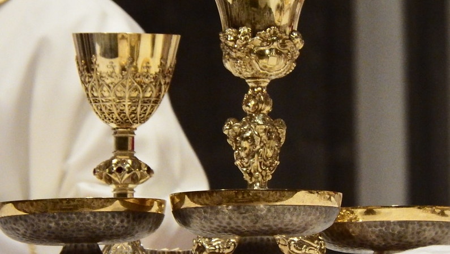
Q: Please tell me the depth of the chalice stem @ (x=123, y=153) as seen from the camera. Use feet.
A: Around 5 feet
